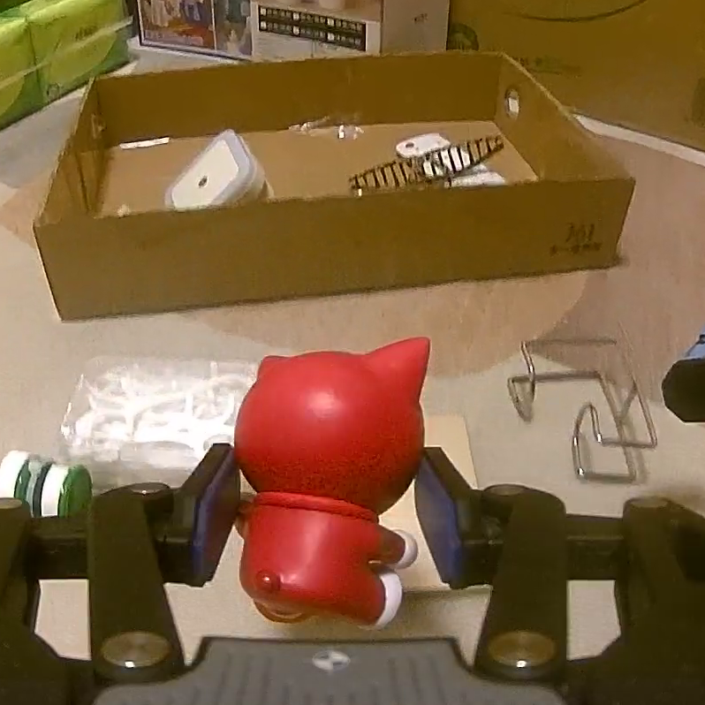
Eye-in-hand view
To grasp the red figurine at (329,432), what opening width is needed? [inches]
1.4 in
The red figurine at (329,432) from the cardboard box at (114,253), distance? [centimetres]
22.0 cm
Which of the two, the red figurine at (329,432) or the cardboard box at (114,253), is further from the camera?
the cardboard box
